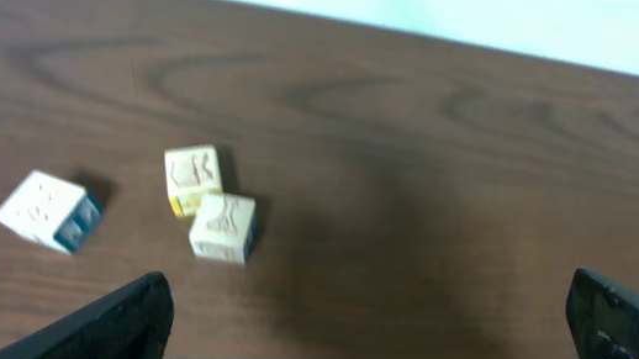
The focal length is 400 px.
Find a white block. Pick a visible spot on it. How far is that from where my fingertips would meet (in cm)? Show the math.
Where the fingertips would meet: pixel (360, 307), depth ≈ 9.5 cm
White block: pixel (223, 225), depth ≈ 22.6 cm
Ahead = object depth - fingertip depth = 22.6 - 9.5 = 13.1 cm
Right of the fingertips ≈ -7.8 cm
Down from the fingertips ≈ 0.2 cm
Distance = √(ahead² + right² + down²) = √(13.1² + (-7.8)² + 0.2²) = 15.2 cm
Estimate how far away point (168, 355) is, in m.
0.212
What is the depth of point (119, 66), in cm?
30.2
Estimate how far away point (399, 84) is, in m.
0.358
